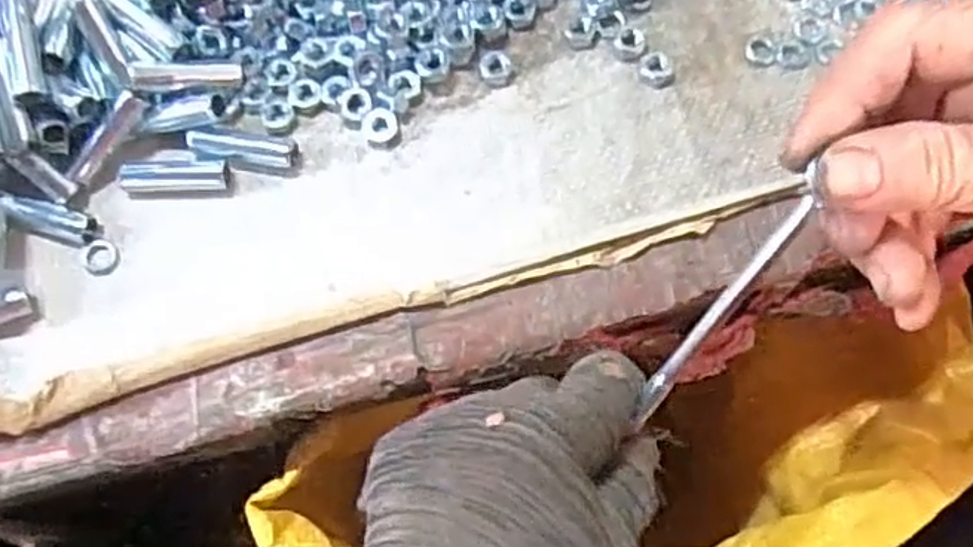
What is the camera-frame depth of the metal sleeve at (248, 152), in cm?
35.0
